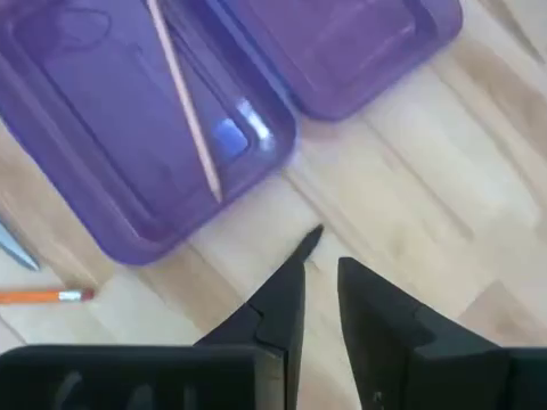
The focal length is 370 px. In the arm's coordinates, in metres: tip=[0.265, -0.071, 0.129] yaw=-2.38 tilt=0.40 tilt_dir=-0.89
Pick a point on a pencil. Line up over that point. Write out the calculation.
Pencil: pixel (158, 17)
Going straight down, the gripper lands at: (293, 242)
Offset right in the picture ≈ -0.091 m
Offset up in the picture ≈ 0.152 m
Picture right, in the arm's axes = (cos(yaw), sin(yaw)) = (cos(-2.38), sin(-2.38)) = (-0.724, -0.690)
Picture up, in the arm's axes = (-sin(yaw), cos(yaw)) = (0.690, -0.724)
Move = offset right × picture right + offset up × picture up = -0.091 × (-0.724, -0.690) + 0.152 × (0.690, -0.724) = (0.171, -0.047) m
New position = tip + move = (0.265, -0.071) + (0.171, -0.047) = (0.436, -0.118) m
Length of the move = √(0.171² + (-0.047)²) = 0.177 m
Already lined up (within 0.02 m)? 0.177 ≥ 0.02, so no
